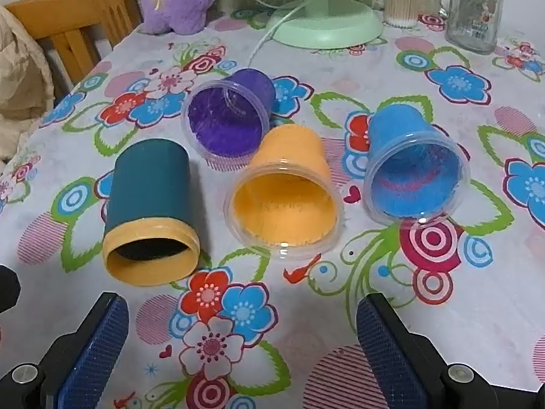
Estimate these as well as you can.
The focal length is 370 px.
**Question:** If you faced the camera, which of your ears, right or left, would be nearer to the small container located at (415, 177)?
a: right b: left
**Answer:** b: left

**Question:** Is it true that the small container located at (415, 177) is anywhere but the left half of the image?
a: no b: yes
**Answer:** b: yes

